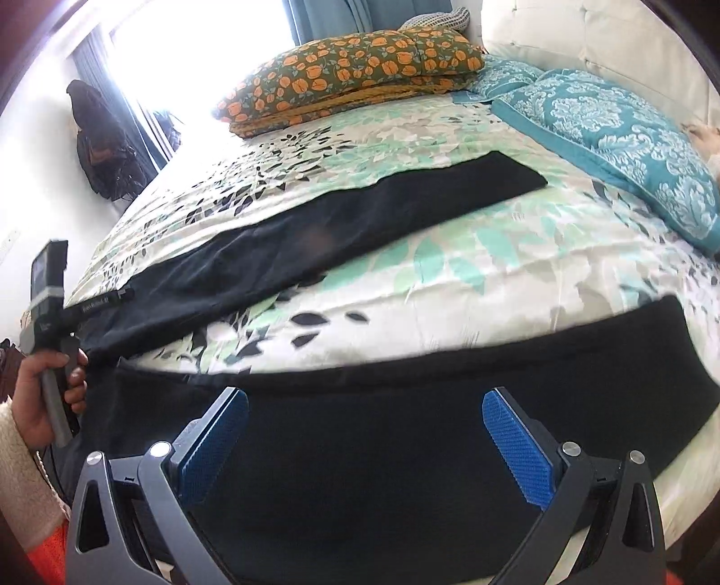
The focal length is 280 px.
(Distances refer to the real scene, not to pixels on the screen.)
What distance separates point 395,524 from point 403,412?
75 mm

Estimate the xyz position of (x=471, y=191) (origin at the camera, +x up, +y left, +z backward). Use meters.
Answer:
(0.151, -0.137, -0.314)

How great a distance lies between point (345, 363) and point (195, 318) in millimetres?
194

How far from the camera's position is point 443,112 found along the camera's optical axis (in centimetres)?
57.2

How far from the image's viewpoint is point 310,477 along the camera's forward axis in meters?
0.155

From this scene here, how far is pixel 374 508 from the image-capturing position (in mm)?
136

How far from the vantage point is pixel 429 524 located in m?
0.123

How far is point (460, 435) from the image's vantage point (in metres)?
0.153

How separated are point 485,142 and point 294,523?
60.8 centimetres

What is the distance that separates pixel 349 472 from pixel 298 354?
0.107 m

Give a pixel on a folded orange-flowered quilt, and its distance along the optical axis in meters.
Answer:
(355, 72), 0.632 meters

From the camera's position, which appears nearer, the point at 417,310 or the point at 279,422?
the point at 279,422

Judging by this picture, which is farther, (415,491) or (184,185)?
(184,185)

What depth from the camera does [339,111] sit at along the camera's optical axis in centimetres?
77.6

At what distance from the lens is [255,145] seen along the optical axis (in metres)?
0.743

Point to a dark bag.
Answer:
(104,149)

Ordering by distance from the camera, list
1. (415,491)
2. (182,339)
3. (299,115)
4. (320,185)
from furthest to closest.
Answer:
(299,115)
(320,185)
(182,339)
(415,491)

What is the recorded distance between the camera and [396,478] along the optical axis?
0.146 meters

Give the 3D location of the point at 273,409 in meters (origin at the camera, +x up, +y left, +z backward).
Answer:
(-0.075, 0.067, -0.189)
